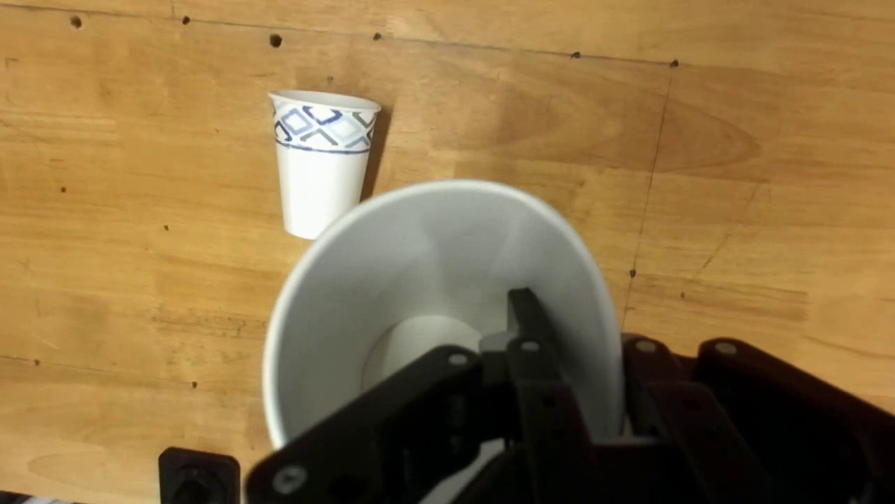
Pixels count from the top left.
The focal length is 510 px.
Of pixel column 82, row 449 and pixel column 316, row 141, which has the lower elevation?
Pixel column 82, row 449.
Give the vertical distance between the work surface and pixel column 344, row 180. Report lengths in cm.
~5.3 cm.
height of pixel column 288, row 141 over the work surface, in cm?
~6.3 cm.
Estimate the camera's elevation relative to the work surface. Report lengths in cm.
~40.1 cm.
